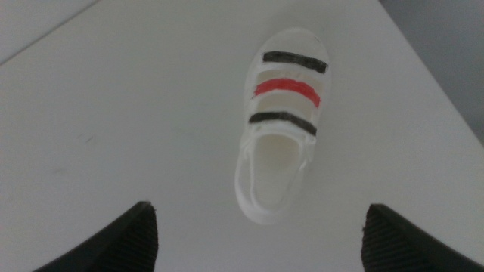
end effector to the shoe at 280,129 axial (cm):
8.7
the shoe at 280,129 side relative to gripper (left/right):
right
